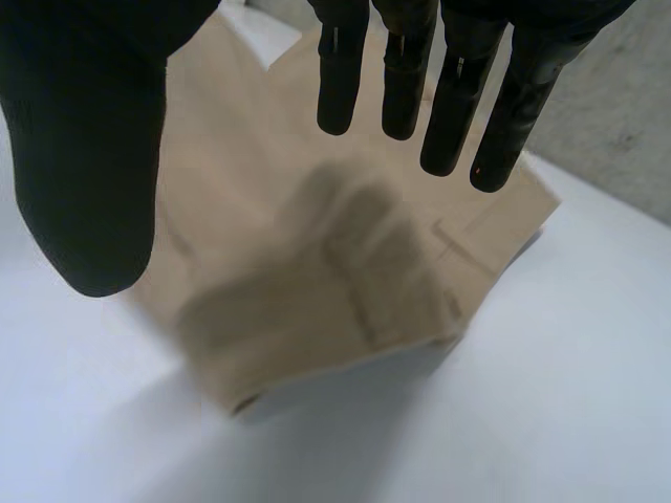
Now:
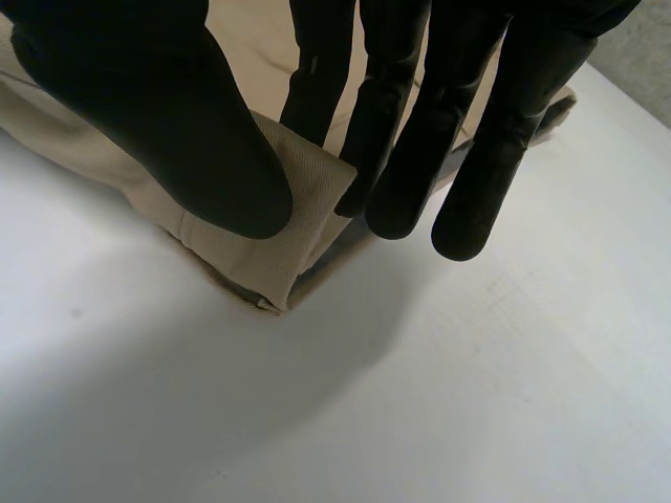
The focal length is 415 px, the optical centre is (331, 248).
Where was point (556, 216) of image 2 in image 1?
[540, 343]
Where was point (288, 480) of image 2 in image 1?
out of view
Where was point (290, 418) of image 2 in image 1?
out of view
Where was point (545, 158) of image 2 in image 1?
[512, 274]
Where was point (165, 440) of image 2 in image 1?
out of view
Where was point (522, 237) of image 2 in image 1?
[513, 384]
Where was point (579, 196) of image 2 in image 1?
[556, 309]
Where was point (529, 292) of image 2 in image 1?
[538, 460]
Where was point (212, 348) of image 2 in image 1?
out of view
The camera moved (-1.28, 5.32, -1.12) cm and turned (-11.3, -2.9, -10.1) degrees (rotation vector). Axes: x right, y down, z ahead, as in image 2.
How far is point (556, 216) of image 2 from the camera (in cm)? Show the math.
Match in image 1: (540, 343)
Lens distortion: small
Without the rotation = (540, 343) rotated by (11.3, 2.9, 10.1) degrees = (547, 298)
Disparity in y = 298 - 216 = 82 px
Pixels from centre = 298 - 248 = 50 px
Depth = (focal length × move down - pixels from centre × move ahead) / disparity = (415 × 5.32 - 50 × (-1.12)) / 82 = (2207.8 - (-56)) / 82 = 2263.8 / 82 = 27.6 cm
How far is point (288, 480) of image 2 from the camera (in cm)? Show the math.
Match in image 1: out of view, so can't triangulate
Estimated depth ≈ 12.5 cm
